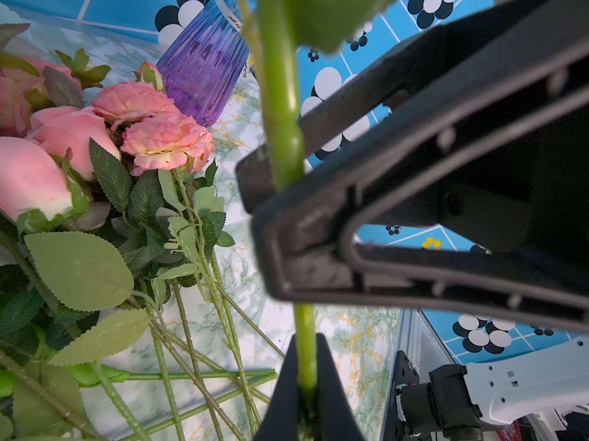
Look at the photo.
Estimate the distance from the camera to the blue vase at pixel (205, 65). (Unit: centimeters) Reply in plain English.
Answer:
Maybe 33.7 cm.
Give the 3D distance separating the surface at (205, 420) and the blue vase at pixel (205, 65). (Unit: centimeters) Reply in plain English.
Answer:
Best guess: 39.4 cm.
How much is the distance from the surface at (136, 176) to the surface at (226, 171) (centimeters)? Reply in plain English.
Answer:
I'd say 20.4 cm.
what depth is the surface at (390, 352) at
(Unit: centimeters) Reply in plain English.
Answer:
52.9 cm or so.
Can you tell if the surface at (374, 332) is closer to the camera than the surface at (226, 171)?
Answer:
no
